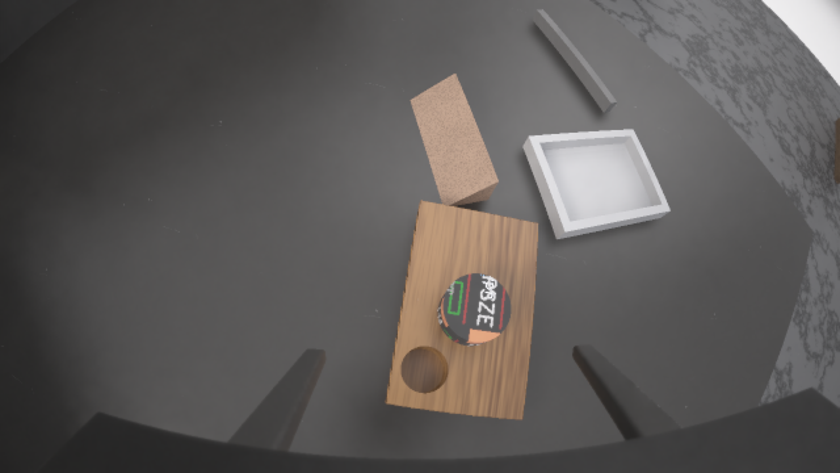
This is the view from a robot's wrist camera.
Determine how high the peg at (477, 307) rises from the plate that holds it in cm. 2.3
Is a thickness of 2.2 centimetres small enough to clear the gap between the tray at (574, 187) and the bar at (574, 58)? yes
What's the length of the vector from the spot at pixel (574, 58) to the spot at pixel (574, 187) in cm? 16.7
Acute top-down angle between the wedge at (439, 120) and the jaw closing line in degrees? 76
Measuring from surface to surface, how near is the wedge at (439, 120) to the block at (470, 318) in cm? 0.9
